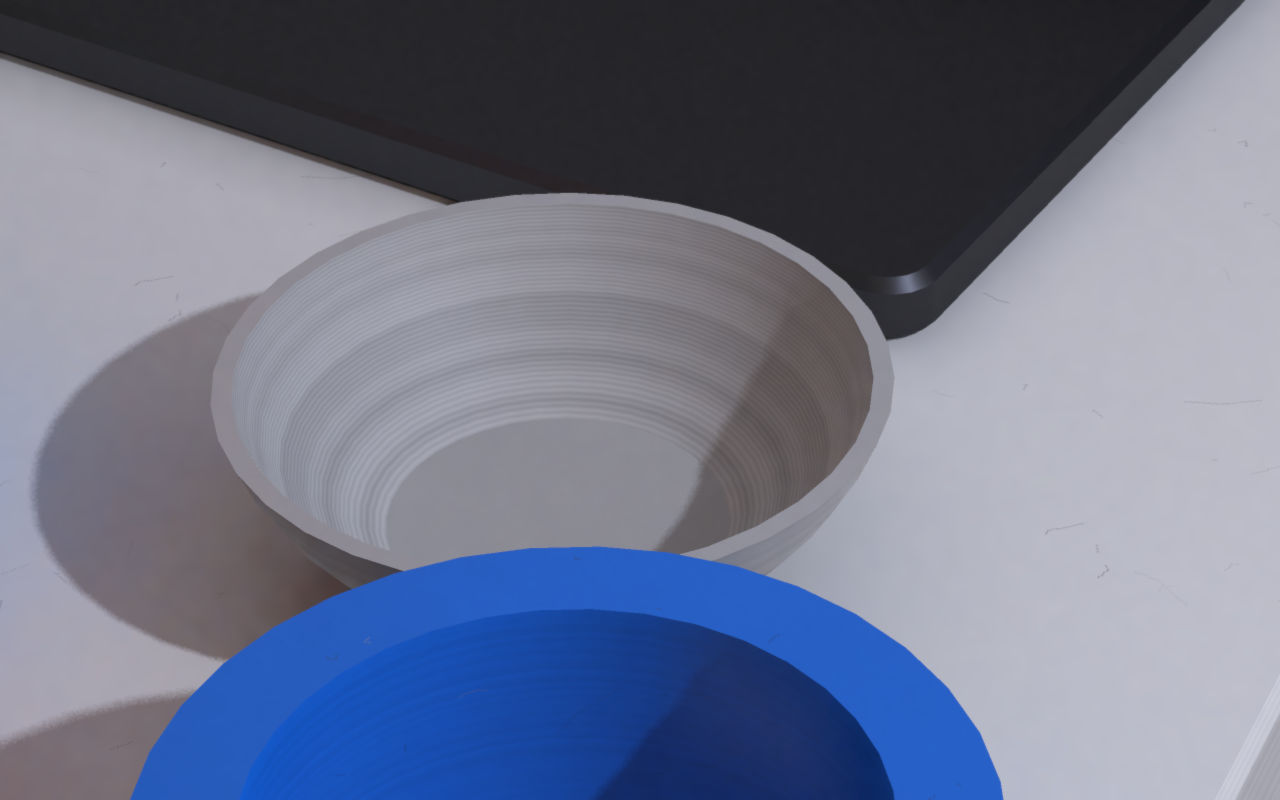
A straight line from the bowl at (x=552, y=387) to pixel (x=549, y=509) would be 0.028m long.
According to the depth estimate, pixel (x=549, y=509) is 0.519m from the camera.
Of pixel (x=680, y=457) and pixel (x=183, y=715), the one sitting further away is pixel (x=680, y=457).
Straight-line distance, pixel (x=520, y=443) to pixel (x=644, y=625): 0.107m.
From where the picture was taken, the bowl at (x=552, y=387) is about 0.540m away.
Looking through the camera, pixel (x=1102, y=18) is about 0.622m away.
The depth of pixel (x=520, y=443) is 0.533m.
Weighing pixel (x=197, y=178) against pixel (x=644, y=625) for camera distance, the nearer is pixel (x=644, y=625).
